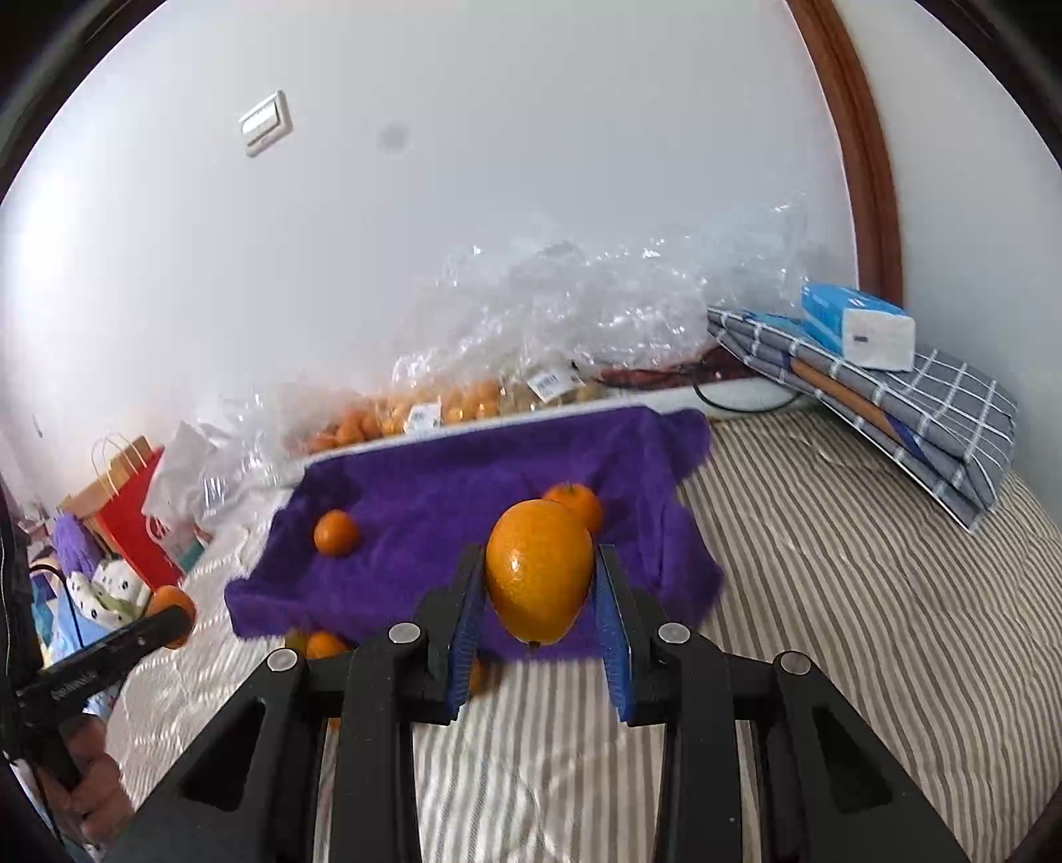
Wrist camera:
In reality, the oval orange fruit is 2.9 cm wide.
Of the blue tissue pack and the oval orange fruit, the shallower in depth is the oval orange fruit.
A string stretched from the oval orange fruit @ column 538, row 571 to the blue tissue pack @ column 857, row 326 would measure 37.1 cm.
